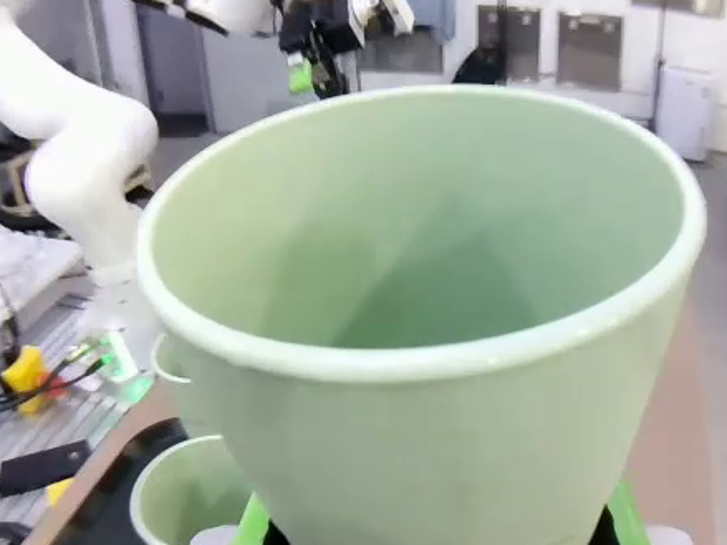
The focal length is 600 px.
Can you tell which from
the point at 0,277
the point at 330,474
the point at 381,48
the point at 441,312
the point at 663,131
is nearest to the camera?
the point at 330,474

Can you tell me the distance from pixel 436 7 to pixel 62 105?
3373mm

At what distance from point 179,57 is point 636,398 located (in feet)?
16.548

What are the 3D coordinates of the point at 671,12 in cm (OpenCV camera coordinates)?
(190.8, -171.0, 324.3)

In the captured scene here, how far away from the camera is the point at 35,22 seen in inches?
107.97

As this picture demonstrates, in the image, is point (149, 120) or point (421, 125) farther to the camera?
point (149, 120)

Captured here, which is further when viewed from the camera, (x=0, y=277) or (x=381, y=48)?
(x=381, y=48)

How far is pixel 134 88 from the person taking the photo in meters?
4.630

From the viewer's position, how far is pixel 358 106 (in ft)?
0.378

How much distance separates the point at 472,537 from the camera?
76 mm

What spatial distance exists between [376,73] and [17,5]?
142.74 inches

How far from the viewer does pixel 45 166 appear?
0.653m

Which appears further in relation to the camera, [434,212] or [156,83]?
[156,83]

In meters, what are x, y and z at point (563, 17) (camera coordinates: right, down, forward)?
(1.247, -1.673, 3.501)

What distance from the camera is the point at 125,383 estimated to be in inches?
33.42

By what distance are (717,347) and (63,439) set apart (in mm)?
2050

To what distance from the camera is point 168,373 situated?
1.388 ft

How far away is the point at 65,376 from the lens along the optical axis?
0.843m

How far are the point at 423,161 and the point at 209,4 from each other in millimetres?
779

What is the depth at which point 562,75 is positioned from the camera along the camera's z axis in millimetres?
3704

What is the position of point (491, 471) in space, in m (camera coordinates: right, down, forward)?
(0.014, 0.023, 0.065)

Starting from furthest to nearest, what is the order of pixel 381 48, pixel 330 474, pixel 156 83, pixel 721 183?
pixel 156 83 → pixel 381 48 → pixel 721 183 → pixel 330 474
